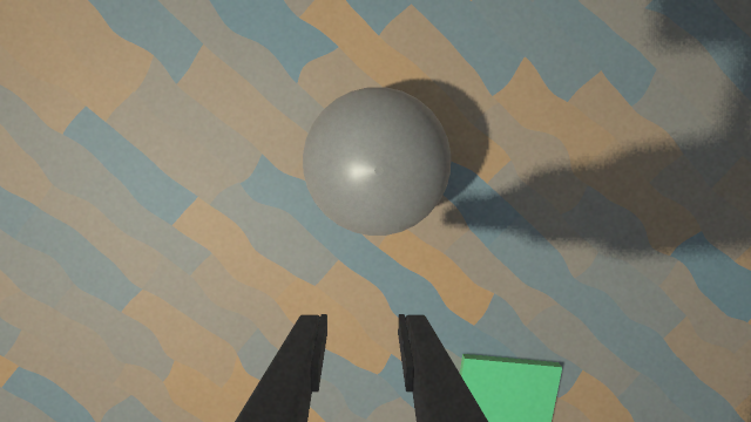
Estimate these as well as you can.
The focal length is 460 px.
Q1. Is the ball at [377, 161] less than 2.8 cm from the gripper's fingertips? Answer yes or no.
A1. no

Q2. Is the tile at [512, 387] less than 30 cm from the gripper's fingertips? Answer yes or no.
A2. yes

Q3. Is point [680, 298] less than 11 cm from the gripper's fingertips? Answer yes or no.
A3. no

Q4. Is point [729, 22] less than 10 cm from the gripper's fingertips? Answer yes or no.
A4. no

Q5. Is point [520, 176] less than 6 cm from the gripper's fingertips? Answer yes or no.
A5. no

